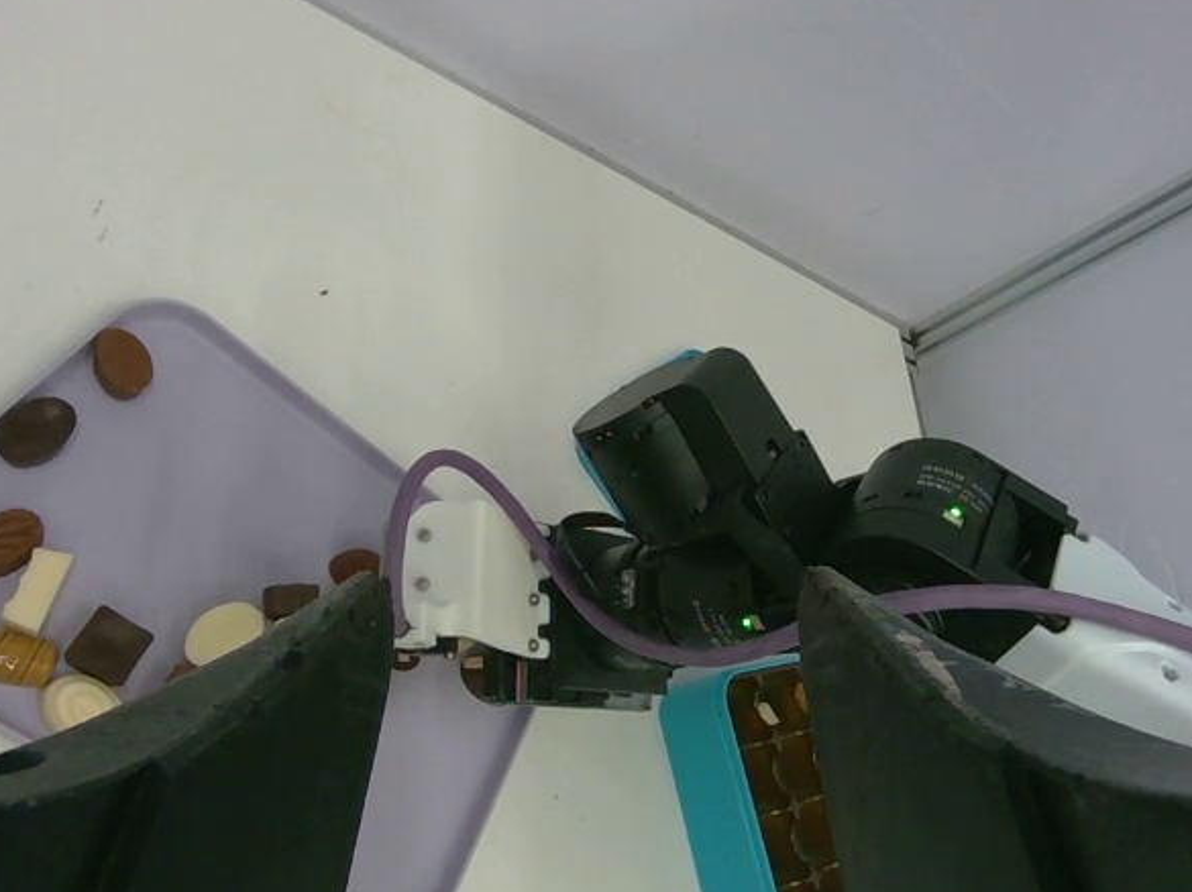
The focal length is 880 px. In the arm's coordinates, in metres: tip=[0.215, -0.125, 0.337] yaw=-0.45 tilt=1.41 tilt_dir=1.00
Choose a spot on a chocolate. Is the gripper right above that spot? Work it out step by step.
Chocolate: at (106, 648)
Going straight down, the gripper lands at: (145, 808)
Offset right in the picture ≈ -0.032 m
Offset up in the picture ≈ 0.061 m
Picture right, in the arm's axes = (cos(yaw), sin(yaw)) = (cos(-0.45), sin(-0.45)) = (0.900, -0.435)
Picture up, in the arm's axes = (-sin(yaw), cos(yaw)) = (0.435, 0.900)
Move = offset right × picture right + offset up × picture up = -0.032 × (0.900, -0.435) + 0.061 × (0.435, 0.900) = (-0.002, 0.069) m
Goal = tip + move = (0.215, -0.125) + (-0.002, 0.069) = (0.213, -0.056) m
Length of the move = √((-0.002)² + 0.069²) = 0.069 m
Lined up (within 0.02 m)? 0.069 ≥ 0.02, so no
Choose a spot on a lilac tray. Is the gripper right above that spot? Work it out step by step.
Lilac tray: at (210, 487)
Going straight down, the gripper lands at: (145, 808)
Offset right in the picture ≈ -0.002 m
Offset up in the picture ≈ 0.154 m
Picture right, in the arm's axes = (cos(yaw), sin(yaw)) = (cos(-0.45), sin(-0.45)) = (0.900, -0.435)
Picture up, in the arm's axes = (-sin(yaw), cos(yaw)) = (0.435, 0.900)
Move = offset right × picture right + offset up × picture up = -0.002 × (0.900, -0.435) + 0.154 × (0.435, 0.900) = (0.065, 0.139) m
Goal = tip + move = (0.215, -0.125) + (0.065, 0.139) = (0.280, 0.014) m
Length of the move = √(0.065² + 0.139²) = 0.153 m
Lined up (within 0.02 m)? 0.153 ≥ 0.02, so no
